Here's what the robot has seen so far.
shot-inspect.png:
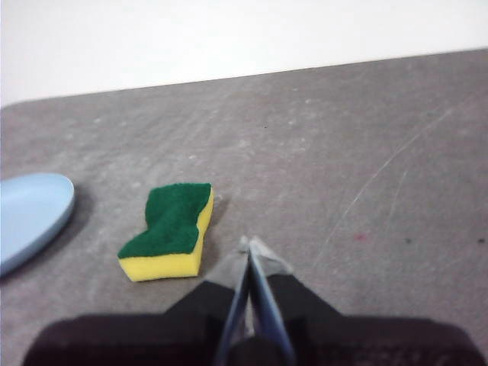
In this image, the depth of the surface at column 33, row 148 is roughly 63.2 centimeters.
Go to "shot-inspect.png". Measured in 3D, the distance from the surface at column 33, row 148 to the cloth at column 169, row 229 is 47.6 centimeters.
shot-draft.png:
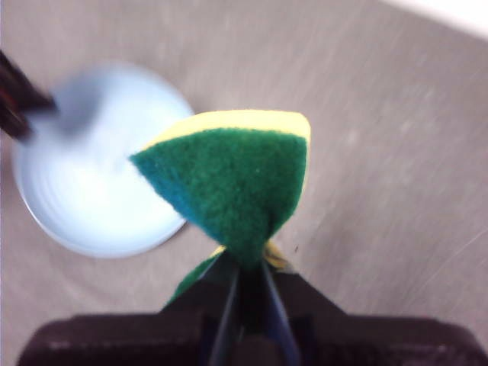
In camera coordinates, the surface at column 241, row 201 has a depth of 11.0 centimeters.
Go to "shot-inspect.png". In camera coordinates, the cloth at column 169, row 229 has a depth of 30.0 centimeters.
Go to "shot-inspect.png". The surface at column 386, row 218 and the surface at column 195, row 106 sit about 46.0 centimeters from each other.
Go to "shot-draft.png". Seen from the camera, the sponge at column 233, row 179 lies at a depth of 11.0 centimeters.
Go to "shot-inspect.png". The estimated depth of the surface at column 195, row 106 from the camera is 66.7 centimeters.
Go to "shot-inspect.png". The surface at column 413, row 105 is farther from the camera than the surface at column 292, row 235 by 17.6 centimeters.
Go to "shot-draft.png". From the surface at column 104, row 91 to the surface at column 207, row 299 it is 45.9 centimeters.
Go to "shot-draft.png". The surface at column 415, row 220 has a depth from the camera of 43.4 centimeters.
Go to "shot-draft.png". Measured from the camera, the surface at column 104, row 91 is 47.5 centimeters away.
